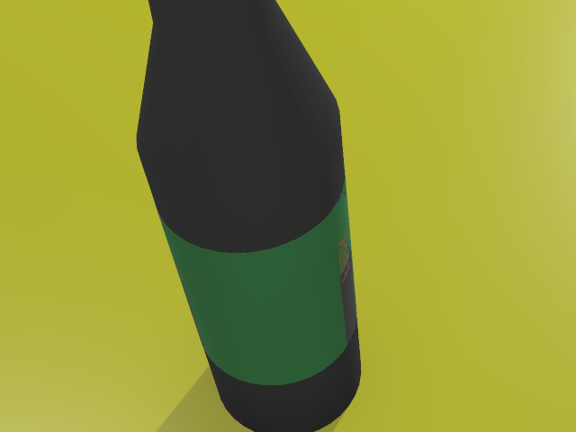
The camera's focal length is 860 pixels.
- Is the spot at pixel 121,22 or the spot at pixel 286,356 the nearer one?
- Of the spot at pixel 121,22 and the spot at pixel 286,356, the camera is closer to the spot at pixel 286,356.
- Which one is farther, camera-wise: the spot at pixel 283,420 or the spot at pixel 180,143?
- Between the spot at pixel 283,420 and the spot at pixel 180,143, the greater distance from the camera belongs to the spot at pixel 283,420.
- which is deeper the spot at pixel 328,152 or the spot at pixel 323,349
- Between the spot at pixel 328,152 and the spot at pixel 323,349, the one lying at greater depth is the spot at pixel 323,349.
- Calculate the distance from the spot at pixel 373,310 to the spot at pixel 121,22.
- The distance from the spot at pixel 373,310 to the spot at pixel 121,22 is 266 mm.
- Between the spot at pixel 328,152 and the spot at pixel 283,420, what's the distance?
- The distance separating the spot at pixel 328,152 and the spot at pixel 283,420 is roughly 128 mm.
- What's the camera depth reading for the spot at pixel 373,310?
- In camera coordinates, the spot at pixel 373,310 has a depth of 370 mm.
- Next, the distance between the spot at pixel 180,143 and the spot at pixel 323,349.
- Going straight from the spot at pixel 180,143 to the spot at pixel 323,349 covers 105 mm.
